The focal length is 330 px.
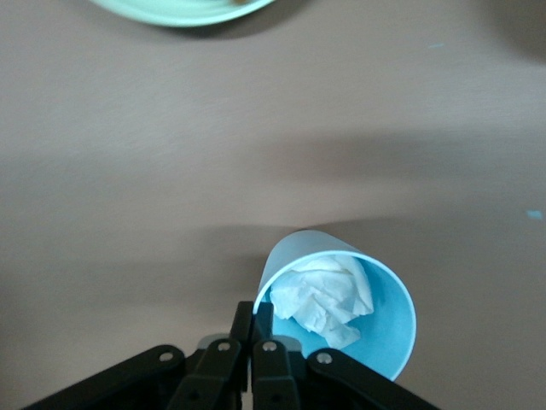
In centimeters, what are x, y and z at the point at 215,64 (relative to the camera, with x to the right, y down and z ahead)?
(-3.9, -9.3, 21.3)

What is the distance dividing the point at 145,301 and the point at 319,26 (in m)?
0.23

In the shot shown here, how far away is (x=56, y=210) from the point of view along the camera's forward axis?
0.23m

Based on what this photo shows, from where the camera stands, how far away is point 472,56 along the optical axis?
20.8 cm

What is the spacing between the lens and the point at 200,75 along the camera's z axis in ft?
0.70

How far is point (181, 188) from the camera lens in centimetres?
23.0

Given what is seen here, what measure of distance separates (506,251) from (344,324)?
13.7 cm

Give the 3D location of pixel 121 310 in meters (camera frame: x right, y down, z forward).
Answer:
(-0.117, 0.077, 0.250)

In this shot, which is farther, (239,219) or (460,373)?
(460,373)

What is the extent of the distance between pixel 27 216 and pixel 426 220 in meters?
0.28

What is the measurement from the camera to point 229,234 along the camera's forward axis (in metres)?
0.24

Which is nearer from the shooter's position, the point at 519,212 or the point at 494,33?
the point at 494,33

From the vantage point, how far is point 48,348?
25.9 cm

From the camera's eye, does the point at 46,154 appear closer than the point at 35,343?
Yes

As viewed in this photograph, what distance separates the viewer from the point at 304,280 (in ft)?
0.63

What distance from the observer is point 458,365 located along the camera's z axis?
10.01 inches

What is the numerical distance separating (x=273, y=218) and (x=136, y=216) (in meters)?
0.10

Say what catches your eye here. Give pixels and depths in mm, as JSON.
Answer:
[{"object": "cup", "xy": [393, 329], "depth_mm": 167}]
